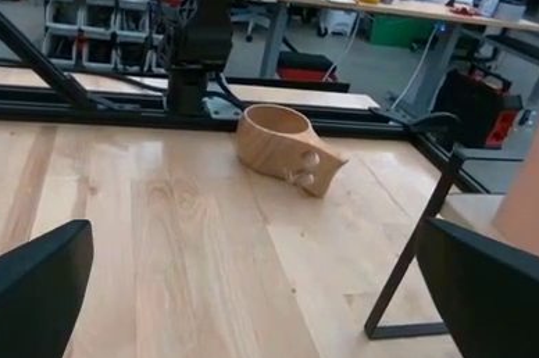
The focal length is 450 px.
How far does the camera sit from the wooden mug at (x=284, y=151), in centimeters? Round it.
53 centimeters

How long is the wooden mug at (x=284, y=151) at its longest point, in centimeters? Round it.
13 centimeters

